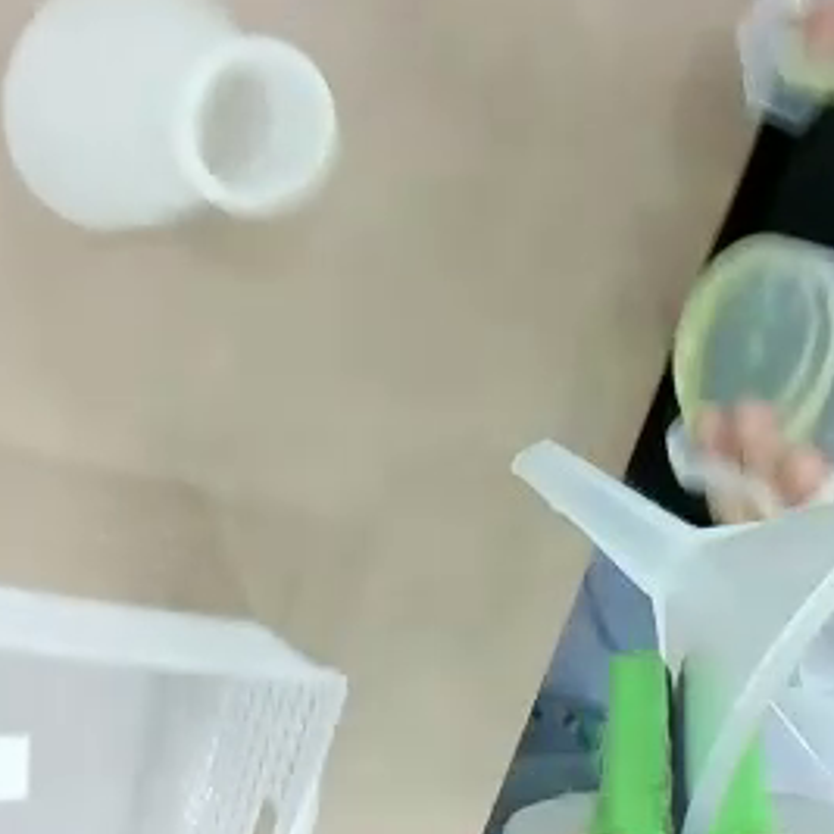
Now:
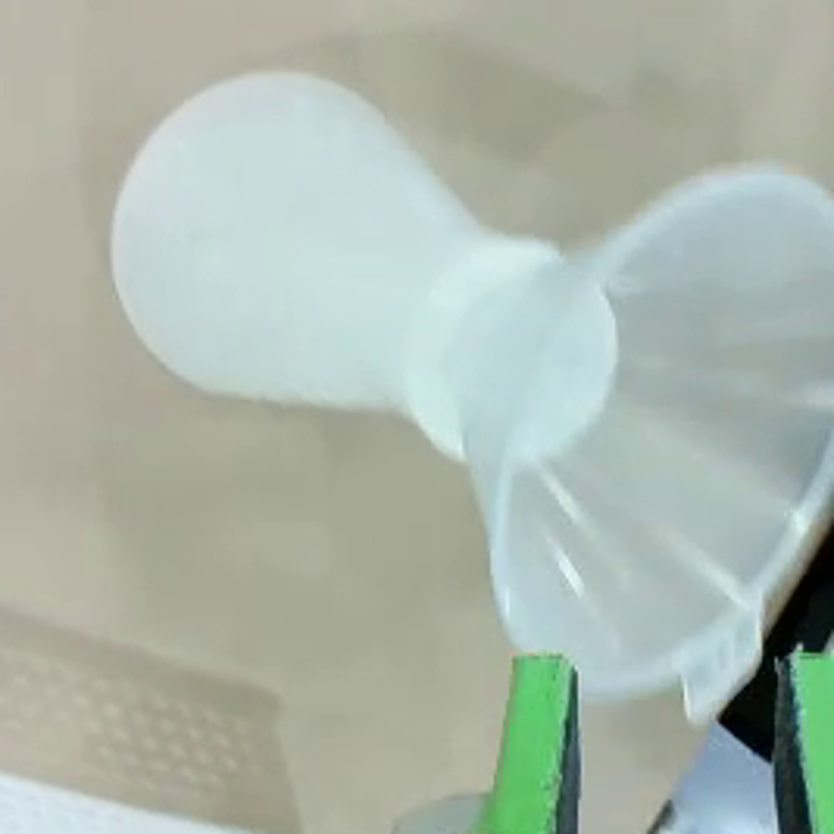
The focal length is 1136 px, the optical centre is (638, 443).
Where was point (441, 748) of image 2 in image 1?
[359, 516]
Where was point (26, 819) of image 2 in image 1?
[3, 606]
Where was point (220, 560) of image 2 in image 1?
[134, 371]
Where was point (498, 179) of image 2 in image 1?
[310, 21]
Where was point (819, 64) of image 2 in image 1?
out of view
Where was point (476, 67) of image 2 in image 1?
out of view
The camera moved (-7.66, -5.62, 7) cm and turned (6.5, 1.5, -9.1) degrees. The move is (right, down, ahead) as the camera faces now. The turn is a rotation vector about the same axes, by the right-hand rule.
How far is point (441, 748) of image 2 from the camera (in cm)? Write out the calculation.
In image 1: (359, 516)
Lens distortion: too large to triangulate
Estimated depth: about 47.1 cm
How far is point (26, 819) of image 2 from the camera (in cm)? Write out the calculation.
In image 1: (3, 606)
Lens distortion: too large to triangulate
Estimated depth: about 32.7 cm
